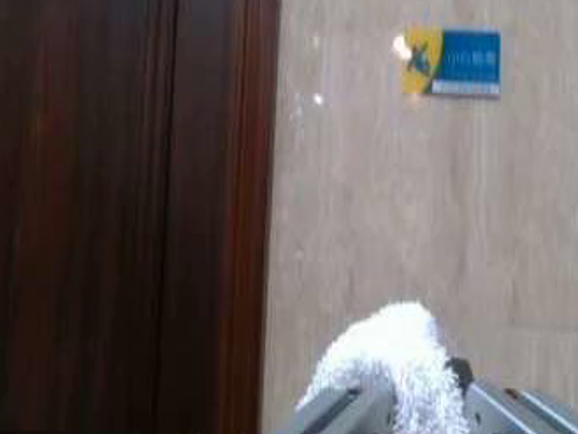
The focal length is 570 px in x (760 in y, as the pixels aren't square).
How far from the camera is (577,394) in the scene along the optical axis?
0.634 meters

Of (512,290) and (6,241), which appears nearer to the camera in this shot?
(512,290)

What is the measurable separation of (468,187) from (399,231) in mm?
93

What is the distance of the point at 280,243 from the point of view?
0.731 meters

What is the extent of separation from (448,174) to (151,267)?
44.5 cm

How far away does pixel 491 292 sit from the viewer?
26.04 inches

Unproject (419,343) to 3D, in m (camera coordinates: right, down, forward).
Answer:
(0.041, 0.029, 0.175)

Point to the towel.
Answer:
(389, 368)

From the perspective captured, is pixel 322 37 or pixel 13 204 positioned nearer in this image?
pixel 322 37

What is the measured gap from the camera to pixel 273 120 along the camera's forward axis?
72.9 centimetres

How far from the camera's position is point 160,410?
87.0 centimetres

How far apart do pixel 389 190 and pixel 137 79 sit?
0.414 metres

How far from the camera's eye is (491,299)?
0.661 meters

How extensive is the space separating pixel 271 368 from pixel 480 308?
262 mm

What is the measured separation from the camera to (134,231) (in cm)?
88.9

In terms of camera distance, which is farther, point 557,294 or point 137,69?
point 137,69

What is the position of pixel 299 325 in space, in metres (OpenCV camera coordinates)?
(0.016, 0.099, 0.722)

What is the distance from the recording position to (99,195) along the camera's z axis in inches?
35.60
